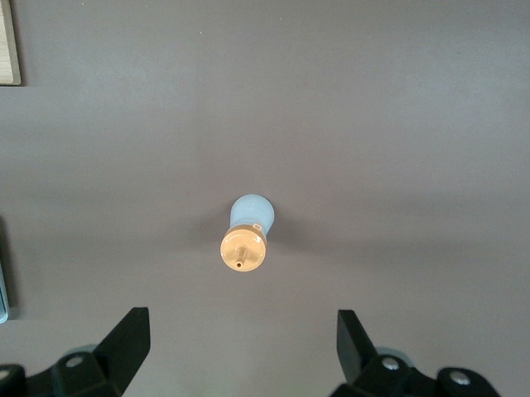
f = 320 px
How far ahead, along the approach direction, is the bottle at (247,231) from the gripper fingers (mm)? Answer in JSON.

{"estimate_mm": 201}

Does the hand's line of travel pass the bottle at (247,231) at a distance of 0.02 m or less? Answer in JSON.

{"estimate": true}

